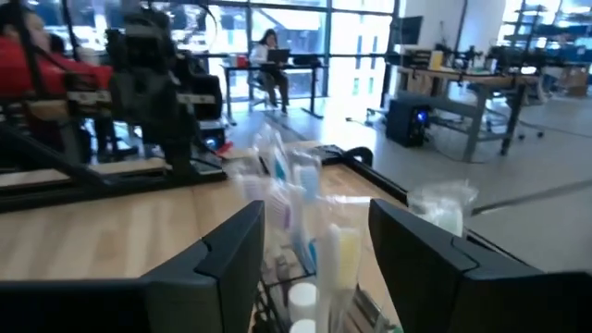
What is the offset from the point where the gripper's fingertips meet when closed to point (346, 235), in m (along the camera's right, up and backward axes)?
(0.013, -0.014, -0.026)

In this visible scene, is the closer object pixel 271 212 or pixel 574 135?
pixel 271 212

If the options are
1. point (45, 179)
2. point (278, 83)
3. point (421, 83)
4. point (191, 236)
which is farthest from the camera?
point (278, 83)

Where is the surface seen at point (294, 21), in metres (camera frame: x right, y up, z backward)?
(0.002, 2.178, -4.615)

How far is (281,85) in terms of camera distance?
4331mm

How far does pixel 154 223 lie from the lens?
0.47m

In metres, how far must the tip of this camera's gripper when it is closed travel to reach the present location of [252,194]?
0.08

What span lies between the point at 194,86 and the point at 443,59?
3623mm

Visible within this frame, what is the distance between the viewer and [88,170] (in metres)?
0.52

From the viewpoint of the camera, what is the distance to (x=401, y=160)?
2938 mm

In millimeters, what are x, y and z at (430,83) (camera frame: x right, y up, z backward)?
(1643, 964, -3621)

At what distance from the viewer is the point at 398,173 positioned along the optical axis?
104.90 inches

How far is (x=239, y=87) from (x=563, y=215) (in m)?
3.79

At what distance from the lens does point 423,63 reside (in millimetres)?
3641

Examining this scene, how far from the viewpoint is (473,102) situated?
3.15 meters

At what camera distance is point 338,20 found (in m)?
4.76

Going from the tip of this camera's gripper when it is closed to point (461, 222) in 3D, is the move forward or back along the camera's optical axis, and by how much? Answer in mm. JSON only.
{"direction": "forward", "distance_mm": 51}

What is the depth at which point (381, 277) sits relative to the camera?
1.197 feet

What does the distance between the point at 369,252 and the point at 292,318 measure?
21.9cm

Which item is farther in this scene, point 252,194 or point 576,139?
point 576,139

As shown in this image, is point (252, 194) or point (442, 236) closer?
point (442, 236)

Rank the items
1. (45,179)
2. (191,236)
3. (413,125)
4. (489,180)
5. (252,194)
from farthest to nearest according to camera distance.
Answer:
(413,125)
(489,180)
(45,179)
(191,236)
(252,194)

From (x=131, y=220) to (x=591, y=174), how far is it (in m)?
3.83

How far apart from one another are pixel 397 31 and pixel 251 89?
211.3cm

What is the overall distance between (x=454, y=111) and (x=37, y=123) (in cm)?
335.7

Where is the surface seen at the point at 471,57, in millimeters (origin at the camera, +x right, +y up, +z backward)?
(2168, 1296, -3662)

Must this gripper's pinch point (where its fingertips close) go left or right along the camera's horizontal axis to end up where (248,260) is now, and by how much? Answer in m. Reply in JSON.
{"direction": "left", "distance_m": 0.023}
